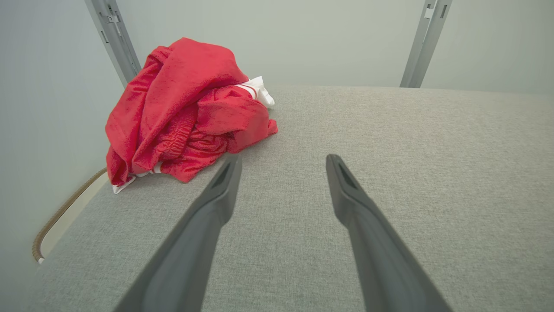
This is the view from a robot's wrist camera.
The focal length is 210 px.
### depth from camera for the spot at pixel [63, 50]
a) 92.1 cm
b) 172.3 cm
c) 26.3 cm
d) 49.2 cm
d)

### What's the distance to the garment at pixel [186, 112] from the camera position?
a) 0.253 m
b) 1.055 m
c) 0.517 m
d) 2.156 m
a)

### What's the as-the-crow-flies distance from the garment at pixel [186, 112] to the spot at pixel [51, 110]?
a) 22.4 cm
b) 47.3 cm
b)

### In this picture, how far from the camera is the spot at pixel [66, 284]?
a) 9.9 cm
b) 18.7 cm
b)

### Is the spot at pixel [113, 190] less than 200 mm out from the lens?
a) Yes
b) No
b)

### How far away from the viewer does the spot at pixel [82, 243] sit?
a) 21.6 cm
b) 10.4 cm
a)

